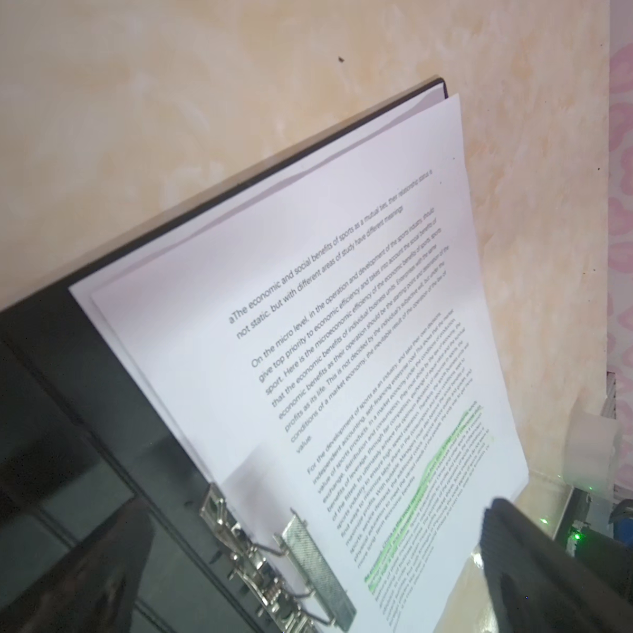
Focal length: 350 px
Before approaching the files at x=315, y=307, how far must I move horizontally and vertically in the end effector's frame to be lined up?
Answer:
0.1 cm to the right, 2.1 cm up
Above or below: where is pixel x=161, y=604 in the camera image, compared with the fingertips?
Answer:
below
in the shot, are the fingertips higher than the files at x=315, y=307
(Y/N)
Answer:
N
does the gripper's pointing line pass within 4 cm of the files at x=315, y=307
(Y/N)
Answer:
Y
